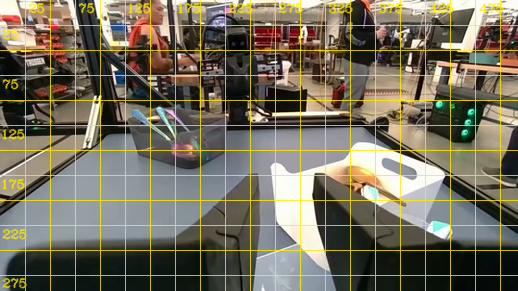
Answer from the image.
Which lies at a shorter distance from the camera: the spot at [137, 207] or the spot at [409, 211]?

spot at [409, 211]

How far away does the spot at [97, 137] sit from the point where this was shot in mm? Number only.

693

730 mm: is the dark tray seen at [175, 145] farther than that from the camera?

No

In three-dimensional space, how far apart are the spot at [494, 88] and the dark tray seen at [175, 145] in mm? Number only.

4194

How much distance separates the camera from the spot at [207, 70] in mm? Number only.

564

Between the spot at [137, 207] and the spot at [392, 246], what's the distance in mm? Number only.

414

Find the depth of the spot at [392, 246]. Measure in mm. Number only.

54

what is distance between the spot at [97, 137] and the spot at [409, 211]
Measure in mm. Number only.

728

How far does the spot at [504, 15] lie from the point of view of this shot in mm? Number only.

3293

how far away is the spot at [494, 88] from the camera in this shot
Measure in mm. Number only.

3234

